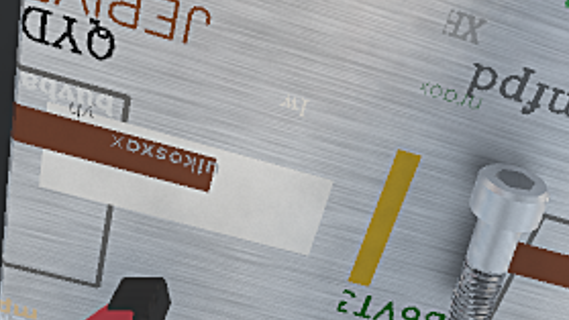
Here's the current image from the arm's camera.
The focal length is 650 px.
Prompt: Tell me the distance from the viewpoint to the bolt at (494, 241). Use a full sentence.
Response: Looking through the camera, the bolt at (494, 241) is about 0.212 meters away.

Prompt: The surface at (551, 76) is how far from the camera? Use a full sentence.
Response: In camera coordinates, the surface at (551, 76) has a depth of 0.203 meters.

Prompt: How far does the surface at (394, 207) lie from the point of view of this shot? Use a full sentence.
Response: The image puts the surface at (394, 207) at a depth of 0.233 meters.

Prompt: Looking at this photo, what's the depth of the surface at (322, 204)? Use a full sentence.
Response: The camera is separated from the surface at (322, 204) by 0.236 meters.

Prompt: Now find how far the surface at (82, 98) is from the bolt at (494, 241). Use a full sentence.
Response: Between the bolt at (494, 241) and the surface at (82, 98), the distance is 0.147 meters.

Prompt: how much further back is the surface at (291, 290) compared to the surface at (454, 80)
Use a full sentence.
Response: Seen from the camera, the surface at (291, 290) lies further off than the surface at (454, 80) by about 0.048 meters.

